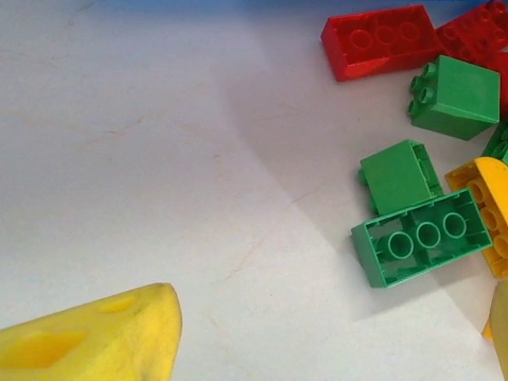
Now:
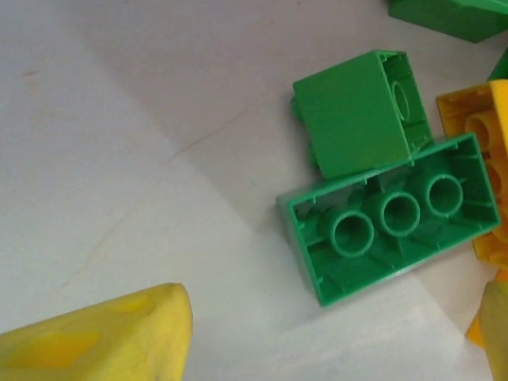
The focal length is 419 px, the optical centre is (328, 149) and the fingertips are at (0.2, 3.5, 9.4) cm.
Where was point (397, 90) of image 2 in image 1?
[421, 164]
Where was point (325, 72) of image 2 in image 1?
[378, 153]
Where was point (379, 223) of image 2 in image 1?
[416, 240]
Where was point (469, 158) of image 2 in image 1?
[467, 204]
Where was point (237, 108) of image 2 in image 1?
[325, 177]
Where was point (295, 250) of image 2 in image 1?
[363, 263]
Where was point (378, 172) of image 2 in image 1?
[413, 208]
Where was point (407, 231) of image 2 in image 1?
[433, 246]
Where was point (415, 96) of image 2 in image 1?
[432, 170]
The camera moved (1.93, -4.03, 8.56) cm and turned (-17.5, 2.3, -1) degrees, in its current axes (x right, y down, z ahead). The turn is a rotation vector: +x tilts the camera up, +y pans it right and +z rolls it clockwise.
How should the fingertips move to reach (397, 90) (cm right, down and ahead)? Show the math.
Match in image 1: (421, 164)
Lens distortion: small
Corrected for the turn = (421, 164) rotated by (17.5, -2.3, 1) degrees = (407, 35)
Parallax in y = 35 - 90 = -55 px
Pixels from centre = 35 - 149 = -114 px
Depth = (focal length * move down - pixels from centre * move ahead) / parallax = (419 * (-4.03) - (-114) * 8.56) / (-55) = (-1688.57 - (-975.84)) / (-55) = -712.73 / (-55) = 13.0 cm
Right of the camera = (x - centre x) * depth / focal length = (397 - 328) * 13.0 / 419 = 2.1 cm
Down from the camera = (y - centre y) * depth / focal length = (90 - 149) * 13.0 / 419 = -1.8 cm
Offset = (right, down, depth) - fingertips = (2.1, -1.8, 13.0) - (0.2, 3.5, 9.4) = (1.9, -5.3, 3.6) cm
If I closed now, would that point be between the fingertips? no
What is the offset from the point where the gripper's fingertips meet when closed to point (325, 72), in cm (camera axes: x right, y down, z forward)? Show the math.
Match in image 1: (378, 153)
Lens distortion: small
Corrected for the turn = (378, 153) rotated by (17.5, -2.3, 1) degrees = (364, 22)
Parallax in y = 22 - 72 = -50 px
Pixels from centre = 22 - 149 = -127 px
Depth = (focal length * move down - pixels from centre * move ahead) / parallax = (419 * (-4.03) - (-127) * 8.56) / (-50) = (-1688.57 - (-1087.12)) / (-50) = -601.45 / (-50) = 12.0 cm
Right of the camera = (x - centre x) * depth / focal length = (325 - 328) * 12.0 / 419 = -0.1 cm
Down from the camera = (y - centre y) * depth / focal length = (72 - 149) * 12.0 / 419 = -2.2 cm
Offset = (right, down, depth) - fingertips = (-0.1, -2.2, 12.0) - (0.2, 3.5, 9.4) = (-0.3, -5.7, 2.6) cm
If I closed now, would that point be between the fingertips? no
